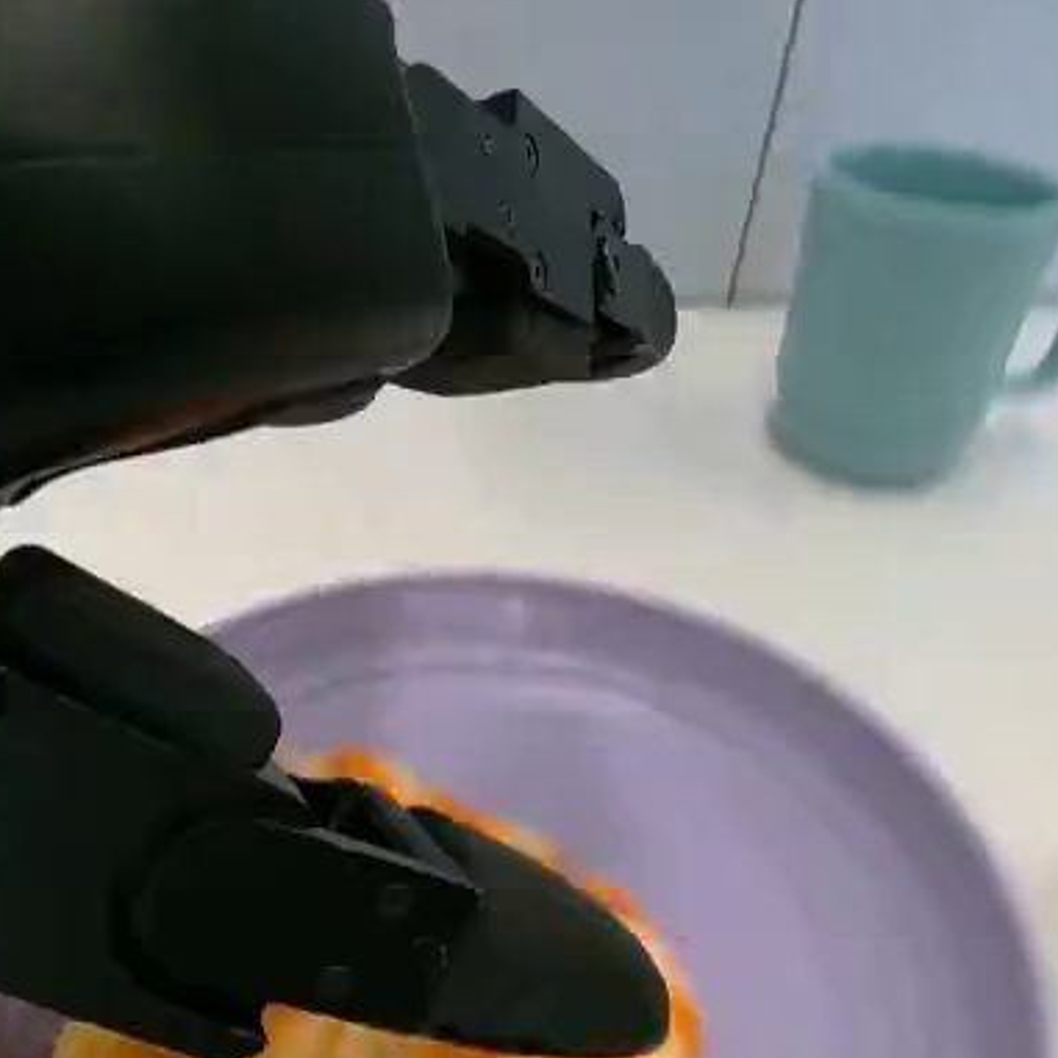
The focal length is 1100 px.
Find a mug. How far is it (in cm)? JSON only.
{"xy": [926, 254], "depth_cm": 31.6}
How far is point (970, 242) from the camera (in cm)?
31.0
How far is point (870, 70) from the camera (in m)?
0.421
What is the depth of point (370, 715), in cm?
26.4
